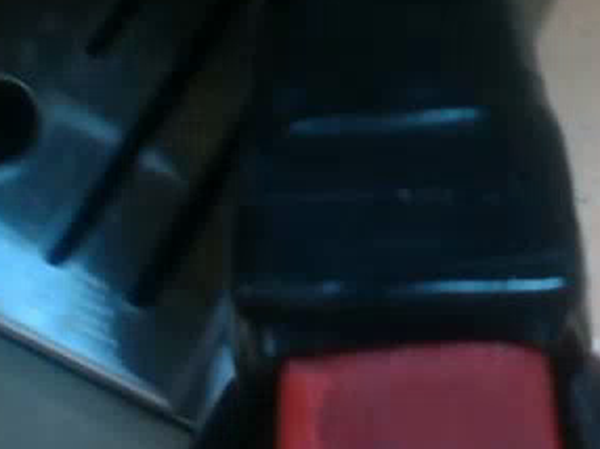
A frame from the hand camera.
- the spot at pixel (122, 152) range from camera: 21.9cm
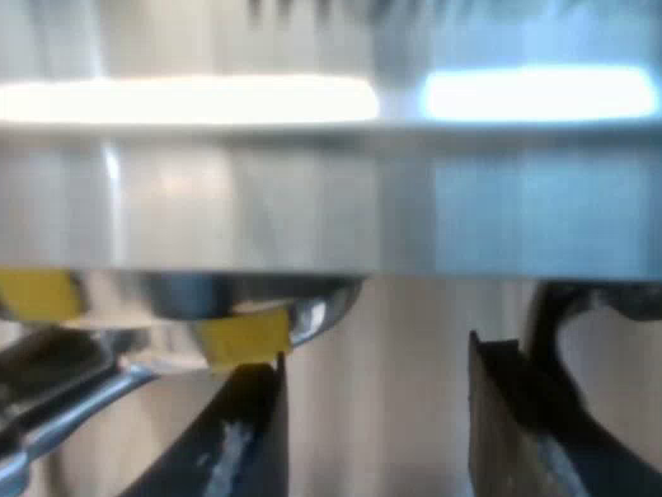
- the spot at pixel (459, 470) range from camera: 22.4cm
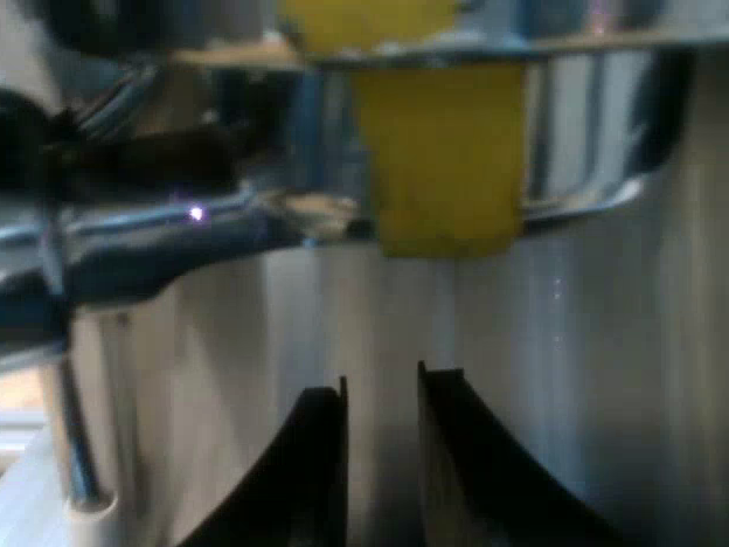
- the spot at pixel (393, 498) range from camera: 18.7cm
